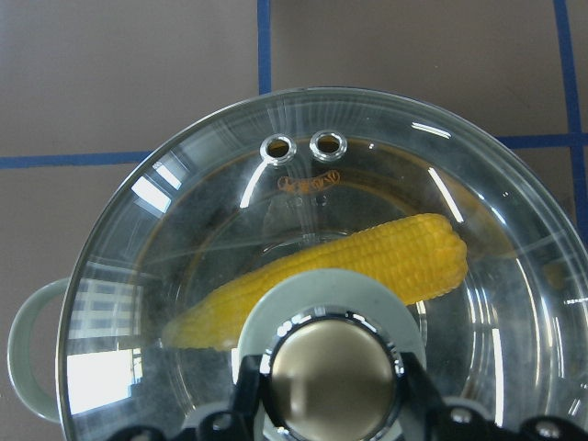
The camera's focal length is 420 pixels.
Measure the gap from the fingertips to the beige knob at <330, 371>. [m] Format: JSON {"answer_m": 0.03}
